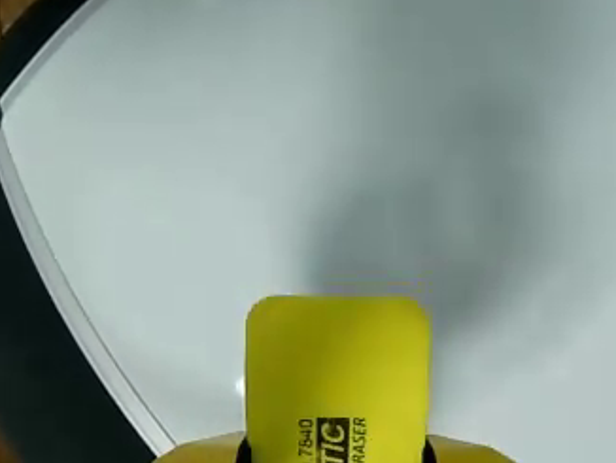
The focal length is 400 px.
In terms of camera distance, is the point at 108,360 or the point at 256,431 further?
the point at 108,360

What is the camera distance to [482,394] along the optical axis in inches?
6.35

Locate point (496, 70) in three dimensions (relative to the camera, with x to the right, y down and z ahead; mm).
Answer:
(86, -77, 161)

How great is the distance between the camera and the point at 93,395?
19.5 centimetres

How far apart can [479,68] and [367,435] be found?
0.16 meters

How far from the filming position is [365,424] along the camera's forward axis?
3.33 inches

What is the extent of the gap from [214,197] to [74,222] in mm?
88

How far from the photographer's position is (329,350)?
9.1 centimetres

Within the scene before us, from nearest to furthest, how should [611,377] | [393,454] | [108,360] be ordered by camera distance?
1. [393,454]
2. [611,377]
3. [108,360]

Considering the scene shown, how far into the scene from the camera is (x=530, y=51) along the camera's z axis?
0.16 meters

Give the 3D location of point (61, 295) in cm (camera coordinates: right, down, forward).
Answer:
(-14.4, 3.4, 19.7)

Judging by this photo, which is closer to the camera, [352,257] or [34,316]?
[352,257]

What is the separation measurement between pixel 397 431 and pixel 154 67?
0.652 ft

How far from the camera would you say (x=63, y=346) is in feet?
0.65

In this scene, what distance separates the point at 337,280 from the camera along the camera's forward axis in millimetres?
172

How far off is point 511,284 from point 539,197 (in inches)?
1.65

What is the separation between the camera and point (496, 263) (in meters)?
0.16

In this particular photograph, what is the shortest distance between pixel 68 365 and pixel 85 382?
0.051 feet

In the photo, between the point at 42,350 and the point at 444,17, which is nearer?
the point at 444,17

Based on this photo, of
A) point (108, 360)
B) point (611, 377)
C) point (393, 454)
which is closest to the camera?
point (393, 454)

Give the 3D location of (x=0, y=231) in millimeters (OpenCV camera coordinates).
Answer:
(-204, -6, 207)

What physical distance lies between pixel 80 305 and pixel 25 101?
0.14m

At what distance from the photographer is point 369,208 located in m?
0.17
